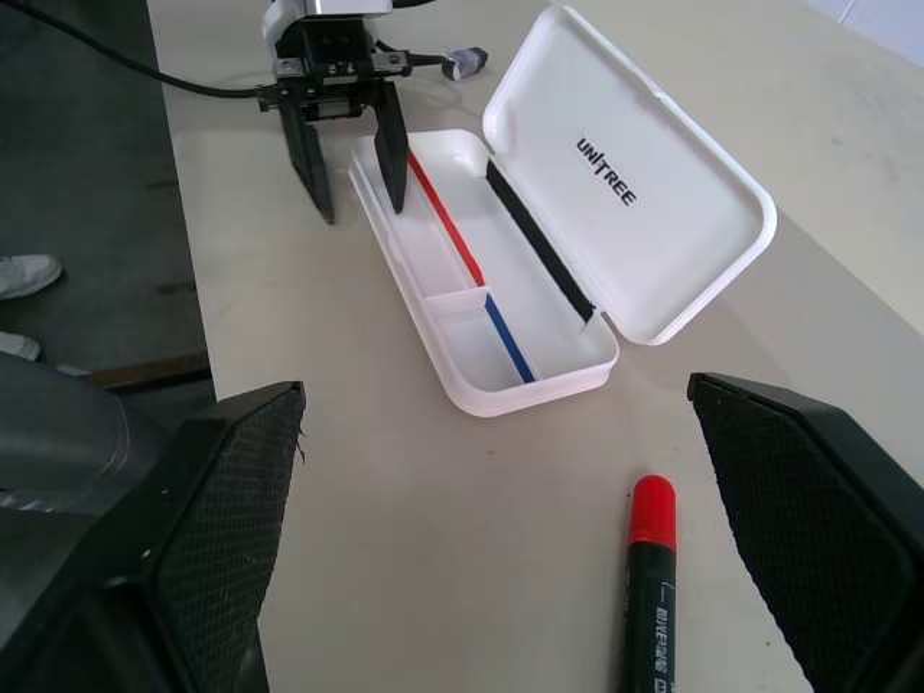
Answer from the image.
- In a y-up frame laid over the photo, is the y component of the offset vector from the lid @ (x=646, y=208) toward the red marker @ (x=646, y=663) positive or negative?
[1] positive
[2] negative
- [2]
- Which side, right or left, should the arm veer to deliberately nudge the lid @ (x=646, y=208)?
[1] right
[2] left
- [1]
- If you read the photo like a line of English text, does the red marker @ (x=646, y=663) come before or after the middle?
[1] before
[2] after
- [2]
